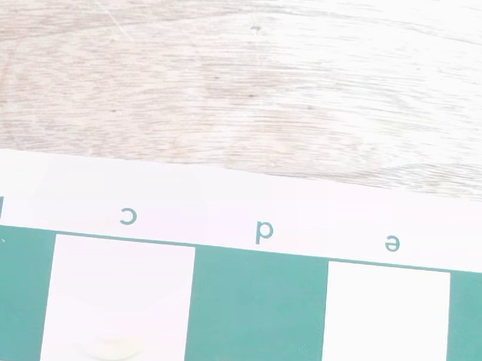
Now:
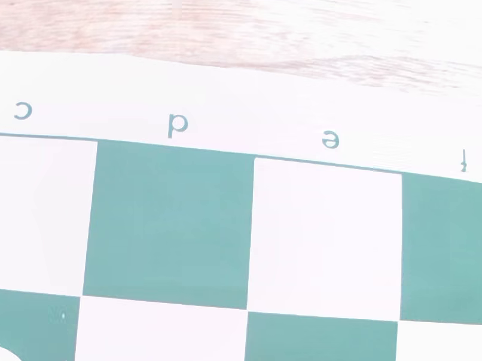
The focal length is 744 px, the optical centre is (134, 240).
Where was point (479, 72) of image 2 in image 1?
out of view
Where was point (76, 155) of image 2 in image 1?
[176, 258]
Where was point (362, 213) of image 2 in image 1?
[417, 307]
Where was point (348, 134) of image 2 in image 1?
[407, 238]
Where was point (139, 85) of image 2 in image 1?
[230, 195]
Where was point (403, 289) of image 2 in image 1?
out of view
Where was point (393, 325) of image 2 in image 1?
out of view
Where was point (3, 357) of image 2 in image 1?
out of view
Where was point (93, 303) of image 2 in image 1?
out of view
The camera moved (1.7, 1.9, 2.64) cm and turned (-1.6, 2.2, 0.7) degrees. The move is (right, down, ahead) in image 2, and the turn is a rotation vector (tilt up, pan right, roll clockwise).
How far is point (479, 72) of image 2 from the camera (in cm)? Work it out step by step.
Match in image 1: out of view, so can't triangulate
Depth by eye ≈ 18.0 cm
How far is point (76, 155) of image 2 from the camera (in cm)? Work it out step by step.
Match in image 1: (176, 258)
Lens distortion: small
With the camera's turn undone = (176, 258) rotated by (1.6, -2.2, -0.7) degrees = (147, 237)
Disparity in y = 237 - 155 = 82 px
Pixels from centre = 237 - 240 = -3 px
Depth = (focal length * move down - pixels from centre * move ahead) / disparity = (744 * 1.9 - (-3) * 2.64) / 82 = (1413.6 - (-7.92)) / 82 = 1421.52 / 82 = 17.3 cm
